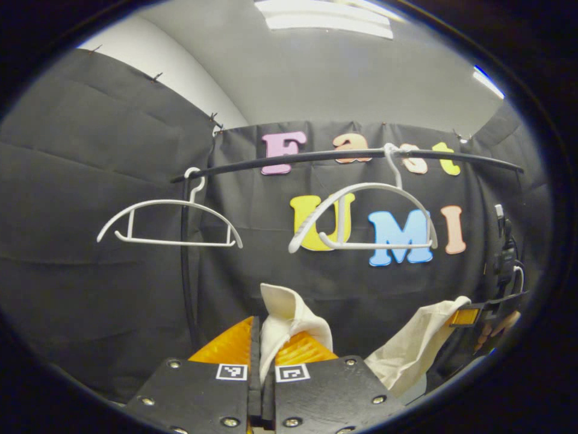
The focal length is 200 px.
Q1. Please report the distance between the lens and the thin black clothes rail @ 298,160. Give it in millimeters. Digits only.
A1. 361

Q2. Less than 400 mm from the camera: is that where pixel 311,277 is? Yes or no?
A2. No.

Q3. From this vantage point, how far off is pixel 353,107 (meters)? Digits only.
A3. 2.324

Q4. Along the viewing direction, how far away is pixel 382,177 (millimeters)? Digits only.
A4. 911

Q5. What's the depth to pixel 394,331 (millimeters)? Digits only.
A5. 656

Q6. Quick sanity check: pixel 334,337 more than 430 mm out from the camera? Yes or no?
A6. Yes.

